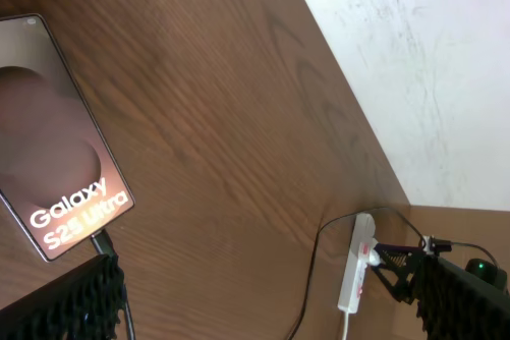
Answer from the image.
### How much space is there between your fingertips and the phone?
8.7 in

